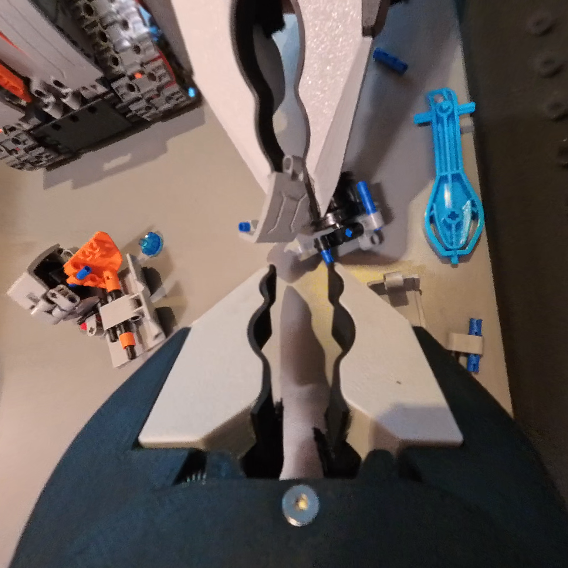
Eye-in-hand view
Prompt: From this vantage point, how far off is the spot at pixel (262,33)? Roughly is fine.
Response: ~13 centimetres.

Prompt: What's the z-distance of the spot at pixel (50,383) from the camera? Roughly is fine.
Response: ~22 centimetres.

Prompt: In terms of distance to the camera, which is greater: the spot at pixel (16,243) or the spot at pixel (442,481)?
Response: The spot at pixel (16,243).

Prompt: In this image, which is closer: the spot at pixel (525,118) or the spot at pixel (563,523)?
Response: The spot at pixel (563,523).

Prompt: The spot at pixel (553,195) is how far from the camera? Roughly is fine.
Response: ~12 centimetres.

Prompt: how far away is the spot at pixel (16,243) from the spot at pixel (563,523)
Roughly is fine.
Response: ~35 centimetres.

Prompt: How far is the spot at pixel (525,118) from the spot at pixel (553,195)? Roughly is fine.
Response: ~4 centimetres.

